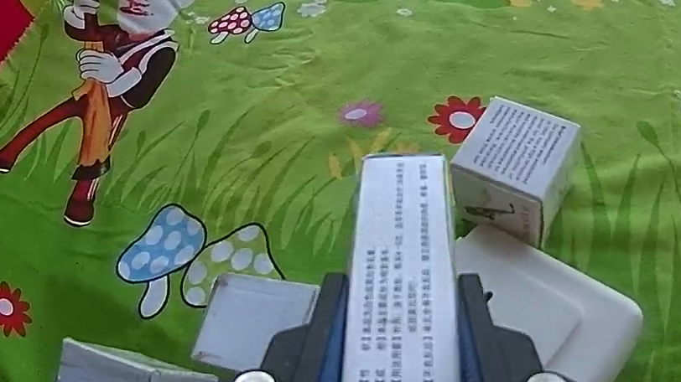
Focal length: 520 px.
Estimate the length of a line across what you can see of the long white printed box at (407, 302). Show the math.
True size ≈ 2.2 cm
Endpoints: (347, 302), (455, 302)
Size in pixels = 455 - 347 = 108 px
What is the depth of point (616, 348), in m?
0.159
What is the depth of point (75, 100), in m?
0.315
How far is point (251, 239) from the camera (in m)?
0.241
